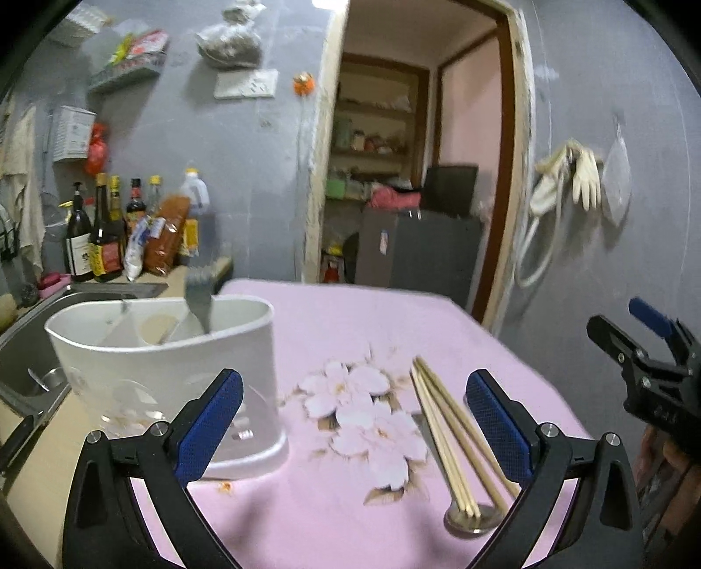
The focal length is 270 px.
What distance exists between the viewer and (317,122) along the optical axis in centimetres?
62.1

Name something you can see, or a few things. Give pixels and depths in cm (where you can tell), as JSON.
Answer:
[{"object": "white utensil holder", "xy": [175, 377], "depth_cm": 11.9}, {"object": "pink-clothed worktop", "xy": [351, 315], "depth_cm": 44.0}, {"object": "wooden chopsticks", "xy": [439, 432], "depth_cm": 22.9}, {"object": "fork", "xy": [200, 298], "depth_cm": 17.3}, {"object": "spoon", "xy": [471, 521]}]

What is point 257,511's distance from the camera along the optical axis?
138 millimetres

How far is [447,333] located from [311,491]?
329mm

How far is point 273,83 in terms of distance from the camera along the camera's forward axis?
53.8cm

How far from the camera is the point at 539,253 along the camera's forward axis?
2.738 ft

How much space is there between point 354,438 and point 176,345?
0.169 metres

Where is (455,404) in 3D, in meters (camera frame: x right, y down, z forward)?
(0.113, 0.120, 0.264)

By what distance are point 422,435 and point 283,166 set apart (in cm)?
68.6

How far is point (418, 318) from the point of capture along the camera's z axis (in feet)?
1.510

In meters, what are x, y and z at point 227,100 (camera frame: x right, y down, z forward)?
(-0.343, -0.535, 0.535)

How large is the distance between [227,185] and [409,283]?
0.898m

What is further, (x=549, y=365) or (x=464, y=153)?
(x=464, y=153)

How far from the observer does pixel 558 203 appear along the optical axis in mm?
649

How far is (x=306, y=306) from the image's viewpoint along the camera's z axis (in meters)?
0.453

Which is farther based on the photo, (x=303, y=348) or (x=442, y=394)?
(x=303, y=348)

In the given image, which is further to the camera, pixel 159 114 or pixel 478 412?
pixel 159 114

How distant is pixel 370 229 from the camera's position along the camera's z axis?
4.640 feet
